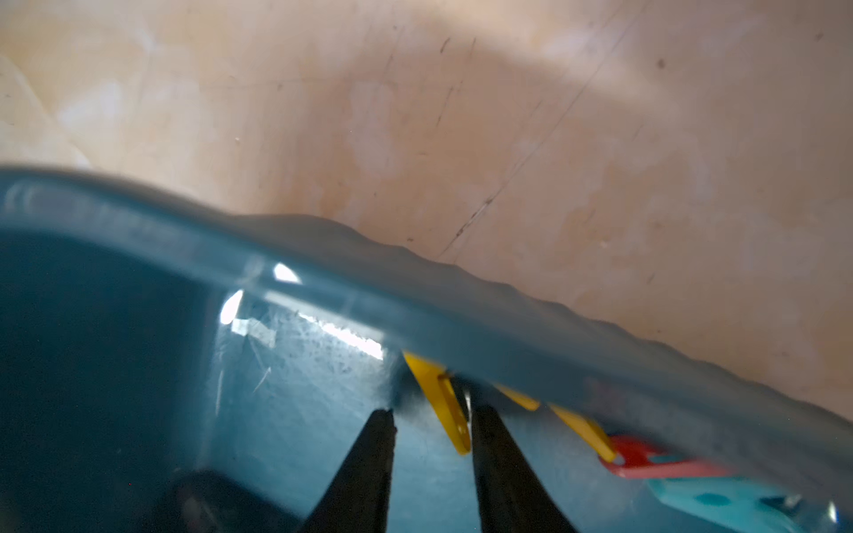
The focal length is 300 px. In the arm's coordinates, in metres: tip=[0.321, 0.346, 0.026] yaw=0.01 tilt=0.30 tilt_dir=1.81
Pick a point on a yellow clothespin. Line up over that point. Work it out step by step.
Yellow clothespin: at (443, 401)
Where the gripper would land: (431, 414)
Error right in the picture ≈ 0.004 m
Error up in the picture ≈ 0.013 m
Picture right, in the arm's axes = (cos(yaw), sin(yaw)) = (cos(0.01), sin(0.01)) = (1.000, 0.010)
Picture up, in the arm's axes = (-sin(yaw), cos(yaw)) = (-0.010, 1.000)
Move = error right × picture right + error up × picture up = 0.004 × (1.000, 0.010) + 0.013 × (-0.010, 1.000) = (0.004, 0.013) m
New position = tip + move = (0.321, 0.346) + (0.004, 0.013) = (0.325, 0.359) m
Distance to move = √(0.004² + 0.013²) = 0.014 m
Lined up before the move (within 0.02 m)? 0.014 < 0.02, so yes
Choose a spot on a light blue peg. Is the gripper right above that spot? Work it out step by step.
Light blue peg: at (711, 499)
Where the gripper would land: (431, 414)
Error right in the picture ≈ 0.085 m
Error up in the picture ≈ -0.014 m
Picture right, in the arm's axes = (cos(yaw), sin(yaw)) = (cos(0.01), sin(0.01)) = (1.000, 0.010)
Picture up, in the arm's axes = (-sin(yaw), cos(yaw)) = (-0.010, 1.000)
Move = error right × picture right + error up × picture up = 0.085 × (1.000, 0.010) + (-0.014) × (-0.010, 1.000) = (0.085, -0.013) m
New position = tip + move = (0.321, 0.346) + (0.085, -0.013) = (0.406, 0.333) m
Distance to move = √(0.085² + (-0.013)²) = 0.086 m
Lined up (within 0.02 m)? 0.086 ≥ 0.02, so no
